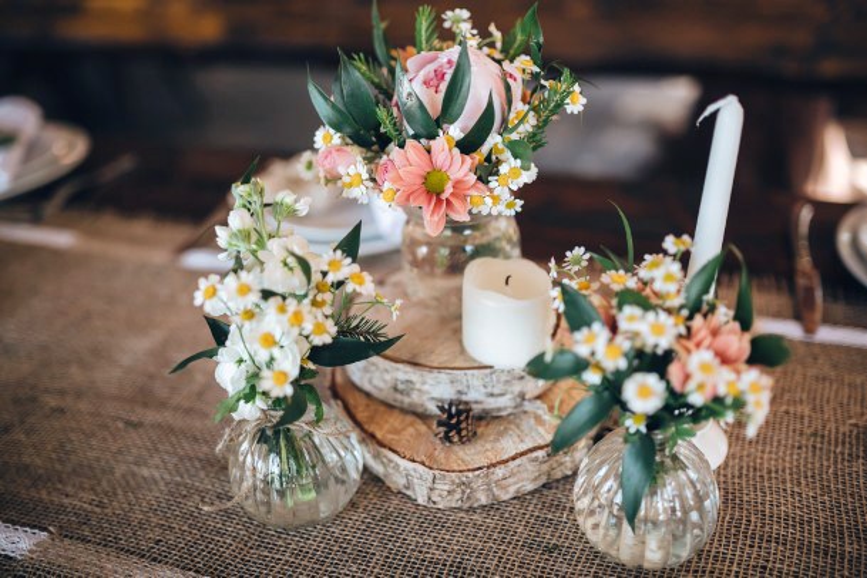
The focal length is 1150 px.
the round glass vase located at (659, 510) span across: 8.6 centimeters
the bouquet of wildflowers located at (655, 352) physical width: 14.5 centimeters
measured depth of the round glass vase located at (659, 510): 67.5 centimeters
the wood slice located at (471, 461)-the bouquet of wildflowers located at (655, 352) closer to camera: The bouquet of wildflowers
